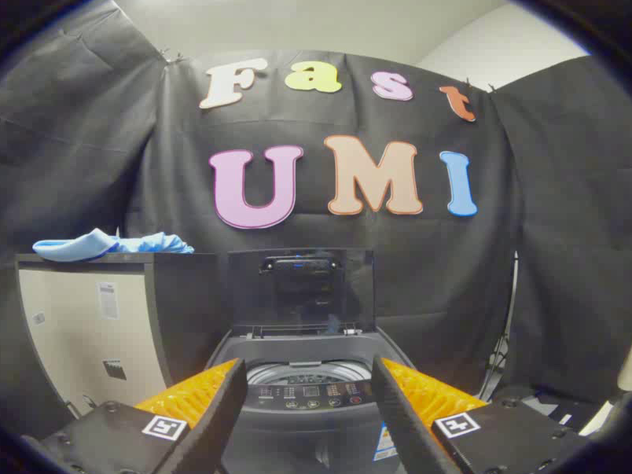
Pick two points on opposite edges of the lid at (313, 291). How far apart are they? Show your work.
Actual size: about 34.1 cm
Opposite edges: (229, 291), (373, 291)
Size in the image = 373 - 229 = 144 px
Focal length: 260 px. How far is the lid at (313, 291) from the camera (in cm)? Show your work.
Distance = focal length * actual size / size in the image = 260 * 34.1 / 144 = 61.6 cm
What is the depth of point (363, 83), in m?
0.778
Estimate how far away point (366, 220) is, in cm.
79.3
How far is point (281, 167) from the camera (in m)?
0.758
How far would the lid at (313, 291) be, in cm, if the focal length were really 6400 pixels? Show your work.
Distance = focal length * actual size / size in the image = 6400 * 34.1 / 144 = 1515.6 cm
